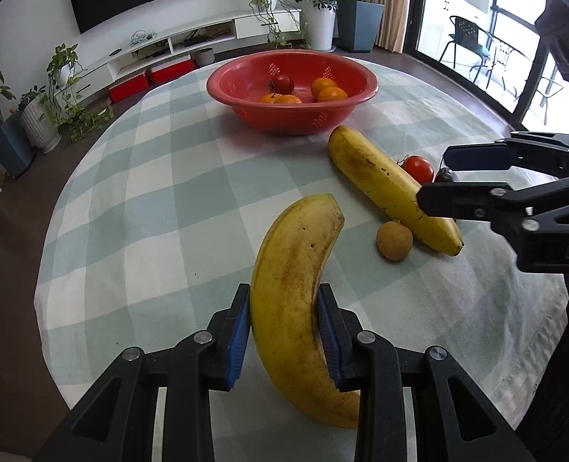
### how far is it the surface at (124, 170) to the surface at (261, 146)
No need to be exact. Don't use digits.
Seven inches.

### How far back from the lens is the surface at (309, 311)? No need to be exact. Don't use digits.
Four inches.

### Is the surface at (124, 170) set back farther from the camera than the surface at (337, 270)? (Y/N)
Y.

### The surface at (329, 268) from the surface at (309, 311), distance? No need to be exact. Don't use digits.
Three inches.

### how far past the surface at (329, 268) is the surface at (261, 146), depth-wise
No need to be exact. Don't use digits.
Three inches.

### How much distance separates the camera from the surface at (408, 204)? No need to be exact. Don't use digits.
Seven inches.

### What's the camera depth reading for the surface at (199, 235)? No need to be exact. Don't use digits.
Eight inches.

